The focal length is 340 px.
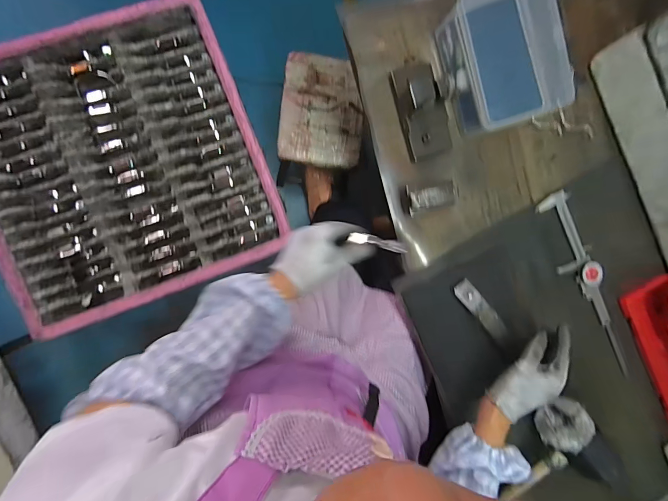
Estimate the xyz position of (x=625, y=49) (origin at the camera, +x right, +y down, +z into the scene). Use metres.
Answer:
(0.423, -0.291, 0.490)

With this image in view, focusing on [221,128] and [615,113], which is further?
[221,128]

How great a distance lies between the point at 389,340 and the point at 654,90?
0.535 m

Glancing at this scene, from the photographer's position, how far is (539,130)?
1.786 ft

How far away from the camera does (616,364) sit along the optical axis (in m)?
0.588

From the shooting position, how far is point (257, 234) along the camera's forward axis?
2.498ft

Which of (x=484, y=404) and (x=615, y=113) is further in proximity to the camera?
(x=615, y=113)

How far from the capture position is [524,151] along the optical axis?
54.5cm

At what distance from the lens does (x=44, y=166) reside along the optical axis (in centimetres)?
70.9

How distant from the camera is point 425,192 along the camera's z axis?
18.43 inches

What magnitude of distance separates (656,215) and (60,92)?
1.133 meters

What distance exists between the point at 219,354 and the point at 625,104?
27.31 inches

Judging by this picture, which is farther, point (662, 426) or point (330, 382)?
point (662, 426)

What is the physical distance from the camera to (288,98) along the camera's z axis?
88.5cm

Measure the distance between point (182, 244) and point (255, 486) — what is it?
611 millimetres

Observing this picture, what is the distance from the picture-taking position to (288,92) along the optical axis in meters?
0.886

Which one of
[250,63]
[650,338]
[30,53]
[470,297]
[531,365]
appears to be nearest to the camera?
[531,365]

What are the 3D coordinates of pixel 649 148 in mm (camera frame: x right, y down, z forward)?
(487, -158, 521)

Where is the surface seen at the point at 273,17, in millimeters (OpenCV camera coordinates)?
(-221, -856, 1244)

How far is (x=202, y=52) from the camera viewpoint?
73.8 cm

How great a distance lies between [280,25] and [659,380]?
4.822 feet

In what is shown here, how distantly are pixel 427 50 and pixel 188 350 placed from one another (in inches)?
21.14

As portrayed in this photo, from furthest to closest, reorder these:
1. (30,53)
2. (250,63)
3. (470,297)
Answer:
(250,63), (30,53), (470,297)
